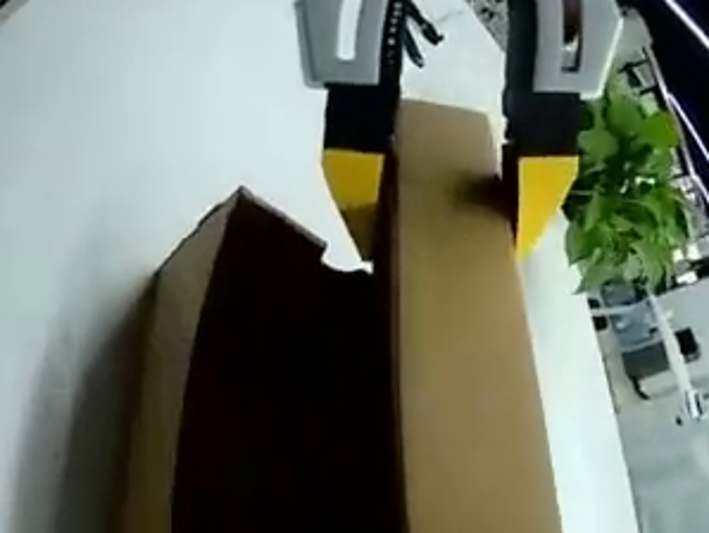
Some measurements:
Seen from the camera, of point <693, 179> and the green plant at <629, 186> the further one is point <693, 179>.
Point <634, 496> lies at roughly 88.9 centimetres from the camera.
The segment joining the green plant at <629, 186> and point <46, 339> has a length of 64.8 centimetres.
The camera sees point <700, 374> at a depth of 416.7 centimetres.
